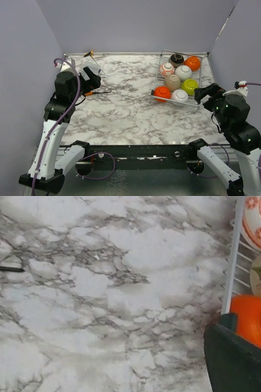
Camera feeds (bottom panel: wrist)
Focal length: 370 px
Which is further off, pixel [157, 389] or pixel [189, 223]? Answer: pixel [189, 223]
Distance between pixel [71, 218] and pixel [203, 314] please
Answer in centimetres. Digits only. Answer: 25.9
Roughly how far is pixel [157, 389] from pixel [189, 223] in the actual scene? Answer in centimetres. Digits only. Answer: 28.4
